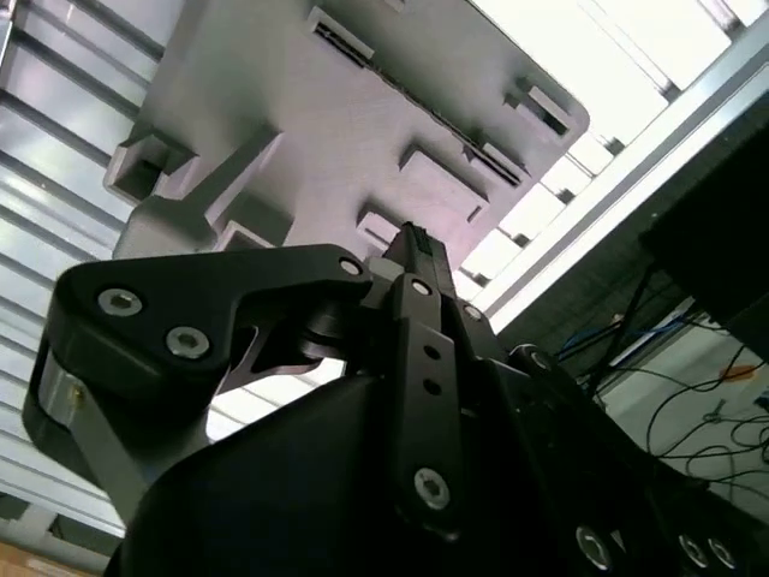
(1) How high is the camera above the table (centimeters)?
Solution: 29.1
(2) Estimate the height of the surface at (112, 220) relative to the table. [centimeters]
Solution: 0.0
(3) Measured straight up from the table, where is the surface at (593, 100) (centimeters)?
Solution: 0.0
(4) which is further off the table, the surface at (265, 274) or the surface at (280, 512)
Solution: surface at (280, 512)
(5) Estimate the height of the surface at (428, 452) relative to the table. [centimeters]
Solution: 24.4
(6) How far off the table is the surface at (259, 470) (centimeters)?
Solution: 25.2
